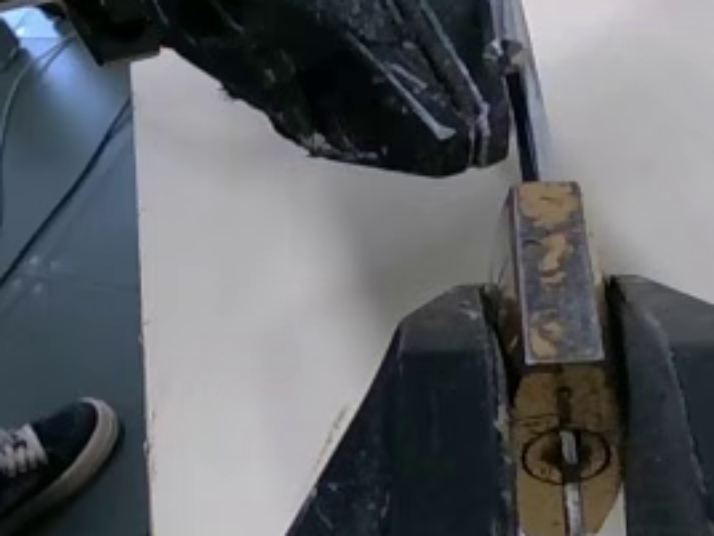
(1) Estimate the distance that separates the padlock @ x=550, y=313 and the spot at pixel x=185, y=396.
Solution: roughly 0.156 m
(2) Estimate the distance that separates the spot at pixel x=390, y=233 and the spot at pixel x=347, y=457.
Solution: roughly 0.167 m
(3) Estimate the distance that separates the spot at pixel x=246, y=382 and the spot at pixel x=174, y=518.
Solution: roughly 0.032 m
